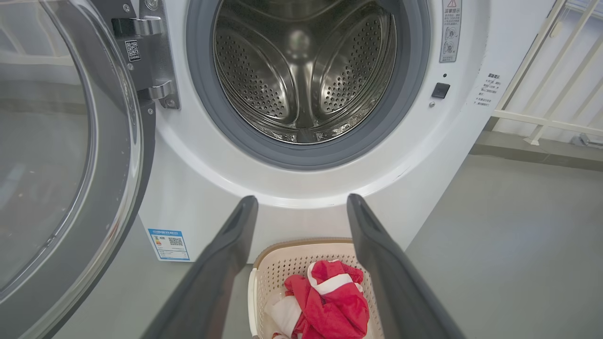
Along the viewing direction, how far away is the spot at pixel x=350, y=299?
roughly 394mm
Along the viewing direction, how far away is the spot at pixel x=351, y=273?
roughly 484mm
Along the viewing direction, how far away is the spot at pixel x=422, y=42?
roughly 292mm
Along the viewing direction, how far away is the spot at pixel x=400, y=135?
roughly 375mm
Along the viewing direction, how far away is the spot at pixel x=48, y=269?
roughly 168mm
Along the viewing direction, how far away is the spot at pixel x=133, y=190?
roughly 189mm
